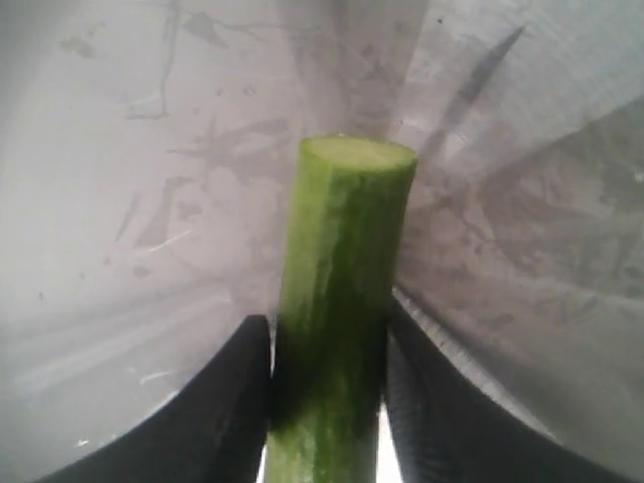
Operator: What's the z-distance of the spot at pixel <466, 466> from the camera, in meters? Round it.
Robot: Approximately 0.06 m.
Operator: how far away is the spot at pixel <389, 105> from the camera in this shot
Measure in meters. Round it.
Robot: Approximately 0.14 m.
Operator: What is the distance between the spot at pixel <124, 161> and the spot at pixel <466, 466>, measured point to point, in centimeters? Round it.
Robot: Approximately 13 cm.
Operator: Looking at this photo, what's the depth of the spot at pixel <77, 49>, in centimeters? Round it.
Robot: Approximately 15 cm.
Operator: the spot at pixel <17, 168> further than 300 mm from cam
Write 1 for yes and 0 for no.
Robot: 0
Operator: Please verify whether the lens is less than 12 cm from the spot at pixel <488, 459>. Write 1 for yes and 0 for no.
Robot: 1
